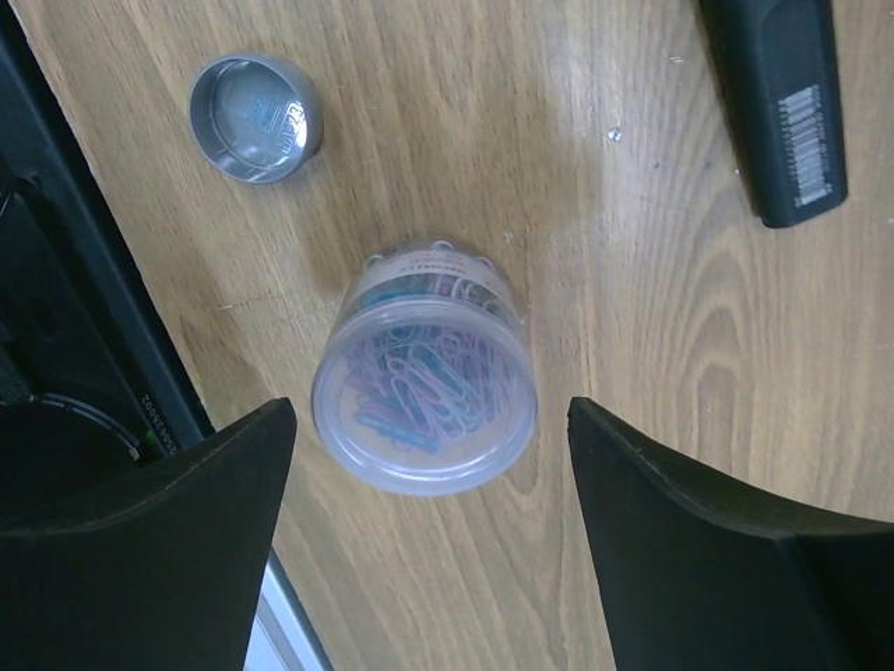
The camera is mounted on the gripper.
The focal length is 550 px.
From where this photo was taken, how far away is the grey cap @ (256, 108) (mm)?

148 mm.

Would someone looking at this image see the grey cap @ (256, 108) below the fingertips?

No.

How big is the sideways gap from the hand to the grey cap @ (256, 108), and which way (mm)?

46 mm left.

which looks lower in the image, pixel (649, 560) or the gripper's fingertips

Pixel (649, 560).

